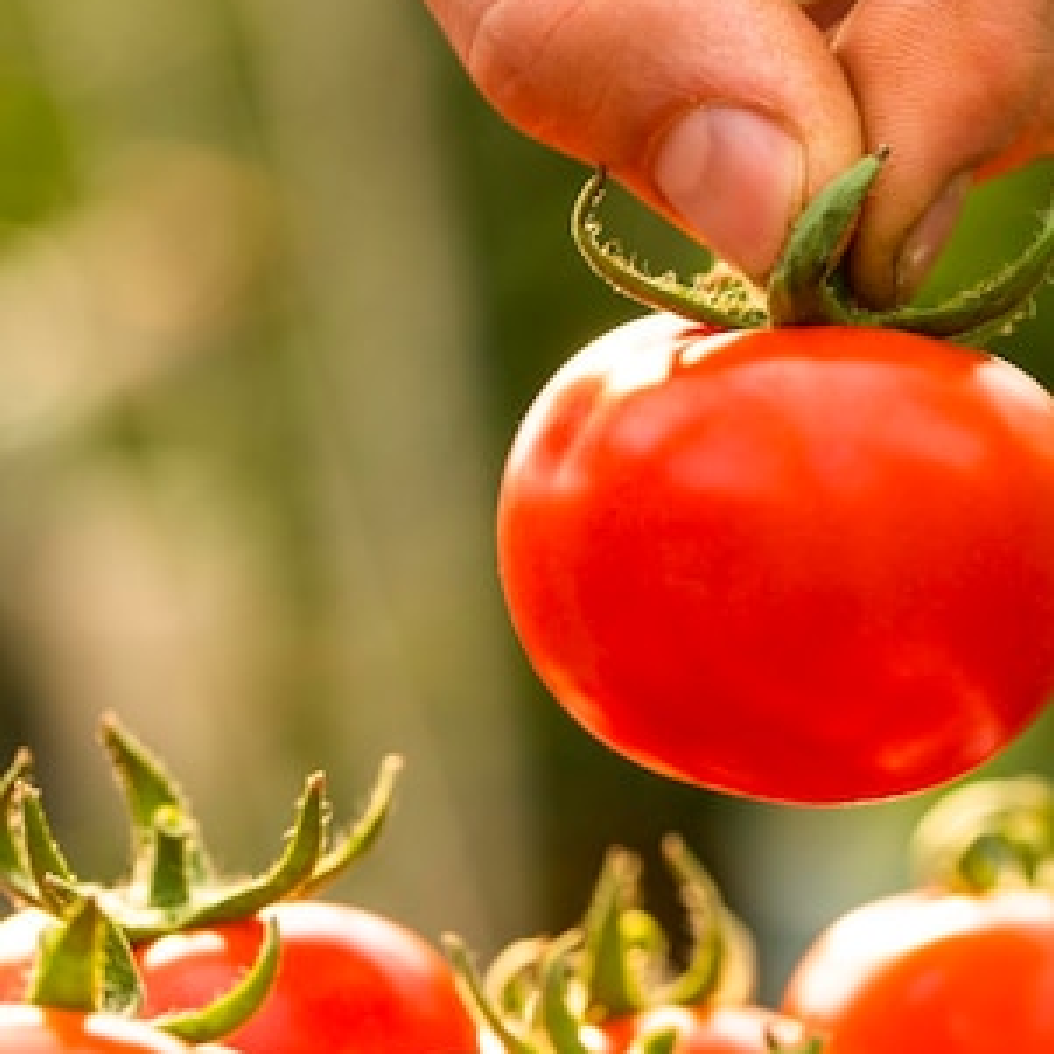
how far away is the ripe red tomato at column 800, row 555 from the camera in this shot
Answer in centimetres. Round it.
Answer: 44 cm
distance from camera to pixel column 341, row 940 (centimetres)? Round it.
Answer: 46 cm
I want to know how far the green sepal at column 828, row 274 is from the camera. Answer in centimetres. Round it.
Answer: 46 cm
Find the distance between pixel column 919, row 551 and the camera. Answer in centimetres. Round it.
Answer: 44 cm
camera to pixel column 779, row 663 distance pls
Answer in centimetres. Round it.
Answer: 44 cm
Pixel column 751, row 40 — depth (centimetres)? Round it.
Answer: 46 cm
